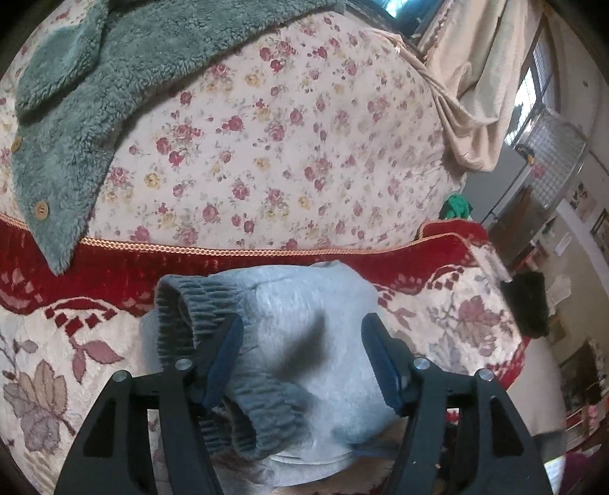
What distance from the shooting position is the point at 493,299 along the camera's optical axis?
48.8 cm

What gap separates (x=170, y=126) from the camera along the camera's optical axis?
26.7cm

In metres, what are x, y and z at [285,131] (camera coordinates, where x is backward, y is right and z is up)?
(-0.356, -0.029, 0.211)

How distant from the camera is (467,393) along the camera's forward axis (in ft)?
0.190

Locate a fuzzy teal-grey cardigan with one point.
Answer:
[84,95]

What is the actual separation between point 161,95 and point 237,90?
0.120 m

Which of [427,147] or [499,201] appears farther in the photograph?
[499,201]

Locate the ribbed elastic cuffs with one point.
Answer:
[182,312]

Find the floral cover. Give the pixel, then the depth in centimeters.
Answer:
(286, 133), 35.9 centimeters

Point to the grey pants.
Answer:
(304,343)

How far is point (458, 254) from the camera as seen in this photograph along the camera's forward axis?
0.585 m

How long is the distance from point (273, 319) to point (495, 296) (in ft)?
2.201

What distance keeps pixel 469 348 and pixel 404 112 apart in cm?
61.6

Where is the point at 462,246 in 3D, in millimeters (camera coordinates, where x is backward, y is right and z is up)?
(-595, 489, 29)

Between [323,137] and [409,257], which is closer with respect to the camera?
[323,137]

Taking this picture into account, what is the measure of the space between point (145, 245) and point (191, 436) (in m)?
0.322

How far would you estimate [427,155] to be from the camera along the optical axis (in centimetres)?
58.8

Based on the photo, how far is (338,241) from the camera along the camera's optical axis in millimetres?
486

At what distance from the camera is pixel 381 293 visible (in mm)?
488

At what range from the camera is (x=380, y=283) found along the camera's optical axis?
0.524m

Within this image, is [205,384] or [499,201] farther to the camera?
[499,201]
